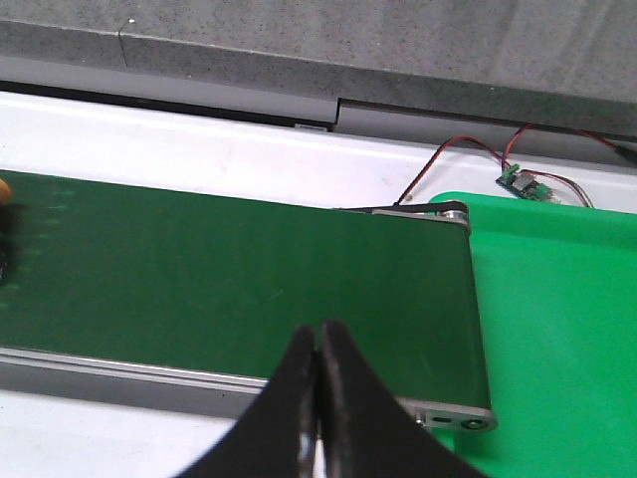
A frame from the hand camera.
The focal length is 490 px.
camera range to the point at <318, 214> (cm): 38.6
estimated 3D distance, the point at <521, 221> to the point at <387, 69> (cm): 19.6
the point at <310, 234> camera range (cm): 37.2
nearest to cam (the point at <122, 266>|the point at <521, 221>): point at <122, 266>
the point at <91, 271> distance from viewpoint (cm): 33.6
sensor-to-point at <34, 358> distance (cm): 29.9
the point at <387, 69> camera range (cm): 48.7
